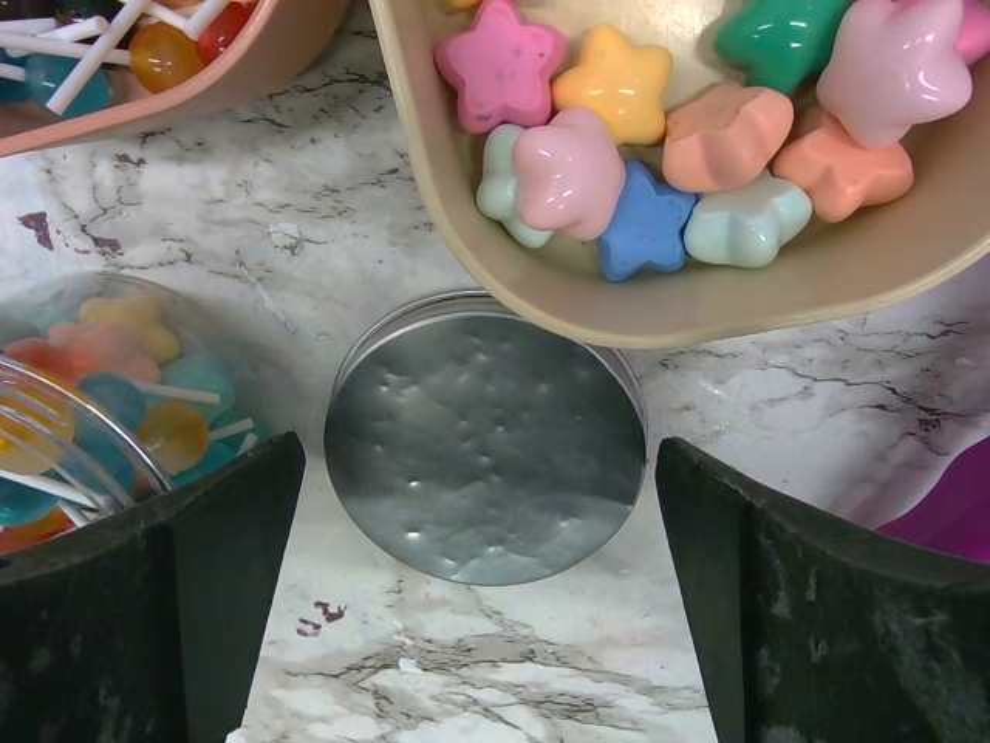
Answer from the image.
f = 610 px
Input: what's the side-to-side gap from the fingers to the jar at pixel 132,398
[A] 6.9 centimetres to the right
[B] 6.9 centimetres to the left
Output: B
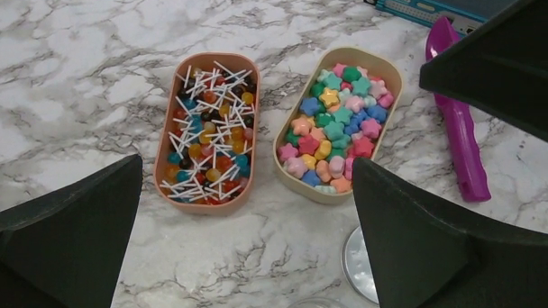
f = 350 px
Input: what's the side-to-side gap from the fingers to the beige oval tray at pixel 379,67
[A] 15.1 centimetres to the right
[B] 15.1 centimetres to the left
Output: A
